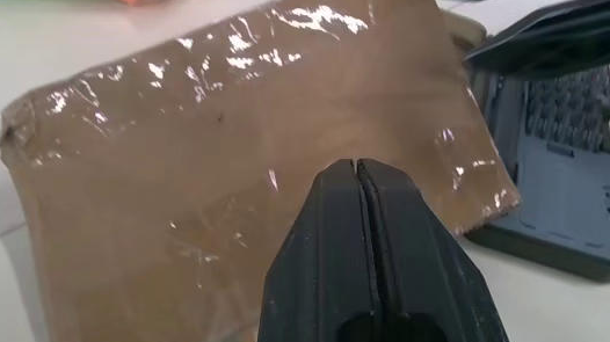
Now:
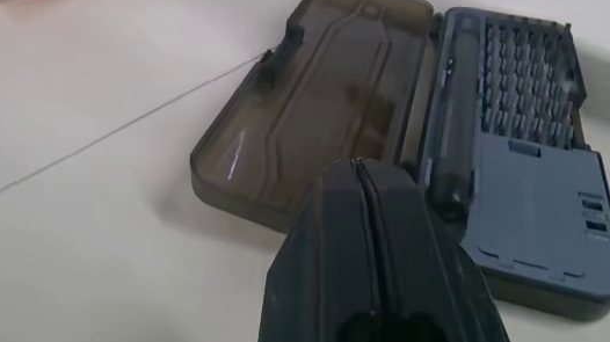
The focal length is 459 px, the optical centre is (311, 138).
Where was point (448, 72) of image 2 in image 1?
[498, 86]
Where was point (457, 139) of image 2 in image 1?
[505, 139]
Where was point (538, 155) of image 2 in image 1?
[571, 156]
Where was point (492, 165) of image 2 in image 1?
[533, 160]
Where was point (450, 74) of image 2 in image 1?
[500, 88]
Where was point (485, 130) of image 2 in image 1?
[528, 133]
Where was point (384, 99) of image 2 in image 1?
hidden
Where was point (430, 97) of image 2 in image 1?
[484, 105]
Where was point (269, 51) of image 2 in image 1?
hidden
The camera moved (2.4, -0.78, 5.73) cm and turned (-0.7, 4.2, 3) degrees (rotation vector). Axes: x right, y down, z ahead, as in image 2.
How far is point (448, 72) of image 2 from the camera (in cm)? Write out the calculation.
Match in image 1: (498, 86)
Lens distortion: small
Corrected for the turn = (498, 86) rotated by (0.7, -4.2, -3) degrees = (457, 73)
Shift in x = 457 - 448 = 9 px, too small to triangulate
Depth: about 23.2 cm
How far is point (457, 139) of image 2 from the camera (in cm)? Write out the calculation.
Match in image 1: (505, 139)
Lens distortion: small
Corrected for the turn = (505, 139) rotated by (0.7, -4.2, -3) degrees = (466, 124)
Shift in y = 124 - 139 = -15 px
Pixels from centre = 124 - 138 = -14 px
Depth = (focal length * move down - pixels from centre * move ahead) / shift = (459 * (-0.78) - (-14) * 5.73) / (-15) = (-358.02 - (-80.22)) / (-15) = -277.8 / (-15) = 18.5 cm
